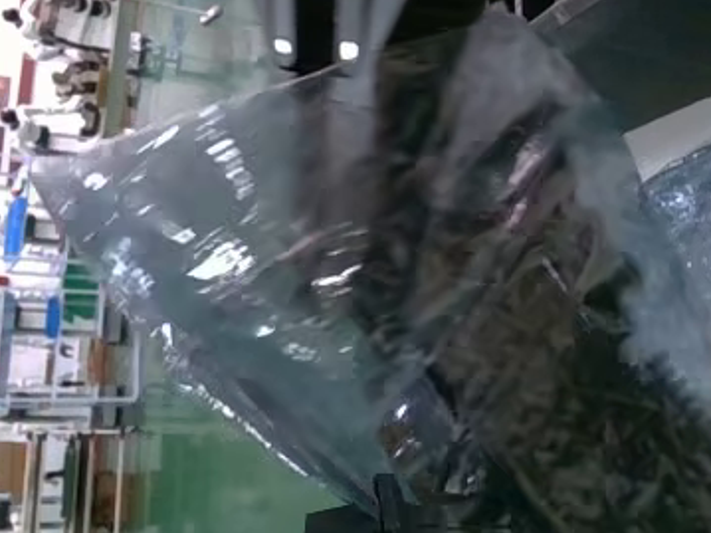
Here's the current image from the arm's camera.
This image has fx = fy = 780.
- Can you tell how far pixel (x=432, y=213) is from the camera, in m? Just the number.
= 0.18
- what depth is pixel (x=644, y=436) at
I need it in m. Just the number.
= 0.19
- How far off is pixel (x=644, y=436) from pixel (x=432, y=213), in m? Just the number.
= 0.07
- What's the camera depth reading for pixel (x=317, y=399), in m? Just the number.
= 0.17
- For this image, determine the depth of pixel (x=391, y=254). I need it in m. Just the number.
= 0.18
